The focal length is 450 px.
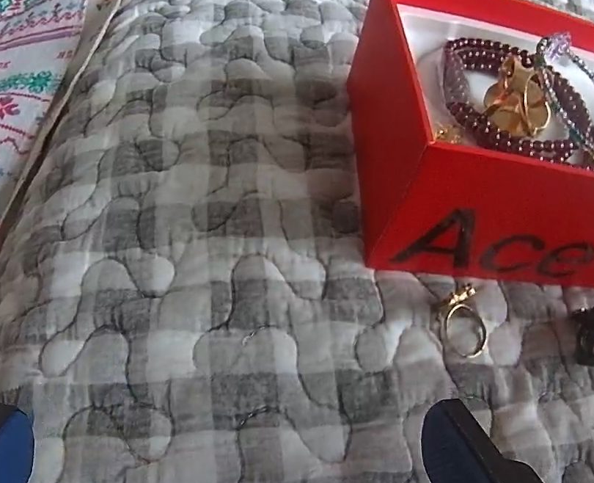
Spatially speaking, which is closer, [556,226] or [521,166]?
[521,166]

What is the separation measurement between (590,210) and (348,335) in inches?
3.27

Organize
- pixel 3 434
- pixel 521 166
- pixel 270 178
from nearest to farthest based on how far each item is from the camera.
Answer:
pixel 3 434
pixel 521 166
pixel 270 178

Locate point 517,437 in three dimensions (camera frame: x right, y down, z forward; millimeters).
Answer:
(68, 58, 147)

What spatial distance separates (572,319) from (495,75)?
0.09 meters

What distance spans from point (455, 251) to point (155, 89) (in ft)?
0.43

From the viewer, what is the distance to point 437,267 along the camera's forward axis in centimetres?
17.4

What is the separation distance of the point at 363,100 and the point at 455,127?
4.5cm

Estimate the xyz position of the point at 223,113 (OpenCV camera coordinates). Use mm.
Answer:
(-28, -49, 202)

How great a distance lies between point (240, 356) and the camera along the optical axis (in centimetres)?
14.8

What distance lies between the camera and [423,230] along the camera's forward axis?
15.6cm

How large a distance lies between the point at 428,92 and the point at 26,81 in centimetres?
19.4

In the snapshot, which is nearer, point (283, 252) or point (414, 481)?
point (414, 481)

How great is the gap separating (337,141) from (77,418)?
0.13 metres

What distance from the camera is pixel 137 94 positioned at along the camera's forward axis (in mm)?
207

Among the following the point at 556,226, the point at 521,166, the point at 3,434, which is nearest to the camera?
the point at 3,434

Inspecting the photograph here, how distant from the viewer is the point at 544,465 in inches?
5.60

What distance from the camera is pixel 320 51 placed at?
232 mm

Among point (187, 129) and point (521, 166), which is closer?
point (521, 166)

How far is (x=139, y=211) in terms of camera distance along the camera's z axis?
0.569 ft

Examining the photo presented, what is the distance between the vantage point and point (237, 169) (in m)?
0.19

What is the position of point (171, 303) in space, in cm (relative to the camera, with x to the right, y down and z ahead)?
(-3.6, 1.8, 15.5)

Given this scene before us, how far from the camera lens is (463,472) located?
94 mm
